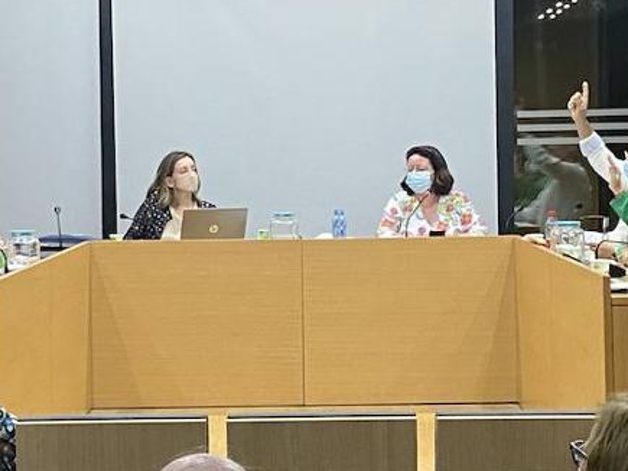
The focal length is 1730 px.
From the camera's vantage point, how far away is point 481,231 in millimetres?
9348

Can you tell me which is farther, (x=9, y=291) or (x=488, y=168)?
(x=488, y=168)

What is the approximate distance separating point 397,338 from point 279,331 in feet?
1.92

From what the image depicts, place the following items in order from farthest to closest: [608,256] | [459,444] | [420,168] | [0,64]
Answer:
[0,64] → [420,168] → [608,256] → [459,444]

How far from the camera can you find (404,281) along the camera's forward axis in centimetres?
854

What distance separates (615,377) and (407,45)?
5390 mm

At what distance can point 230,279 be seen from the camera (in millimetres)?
8459

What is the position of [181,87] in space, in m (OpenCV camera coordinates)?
(-0.85, -0.94, 11.09)

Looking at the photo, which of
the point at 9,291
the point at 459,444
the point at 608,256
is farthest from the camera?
the point at 608,256

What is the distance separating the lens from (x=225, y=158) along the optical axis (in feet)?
36.6

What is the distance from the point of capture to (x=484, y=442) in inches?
163

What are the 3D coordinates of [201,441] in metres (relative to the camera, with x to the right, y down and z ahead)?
(-0.27, 0.49, 4.07)

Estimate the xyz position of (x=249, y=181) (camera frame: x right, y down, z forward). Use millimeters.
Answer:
(-417, -346, 11144)

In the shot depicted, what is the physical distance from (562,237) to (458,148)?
3213mm

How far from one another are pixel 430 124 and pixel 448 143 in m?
0.16

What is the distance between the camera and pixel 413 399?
28.0 ft

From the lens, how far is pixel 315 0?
11.1 m

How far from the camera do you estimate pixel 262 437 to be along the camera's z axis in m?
4.04

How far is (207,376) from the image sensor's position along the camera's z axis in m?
8.45

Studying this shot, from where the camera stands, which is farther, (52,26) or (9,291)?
(52,26)

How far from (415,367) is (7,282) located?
2767 mm

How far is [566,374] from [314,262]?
192cm
